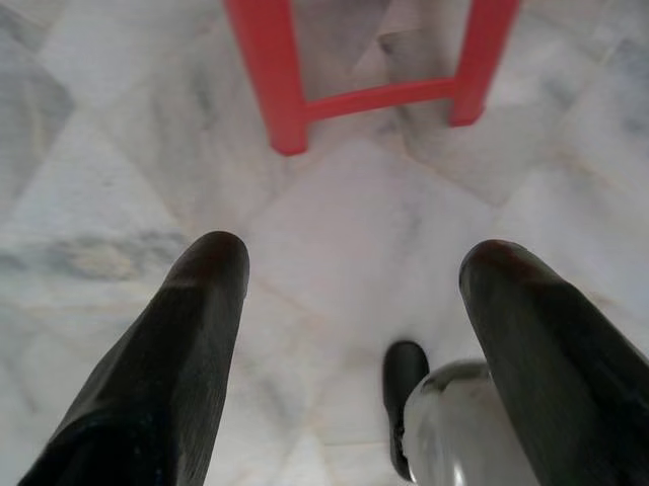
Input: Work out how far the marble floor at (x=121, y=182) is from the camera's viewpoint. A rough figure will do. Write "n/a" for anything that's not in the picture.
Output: 700 mm
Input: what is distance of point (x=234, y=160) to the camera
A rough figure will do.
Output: 679 mm
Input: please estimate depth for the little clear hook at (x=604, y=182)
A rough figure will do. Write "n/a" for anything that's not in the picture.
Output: n/a
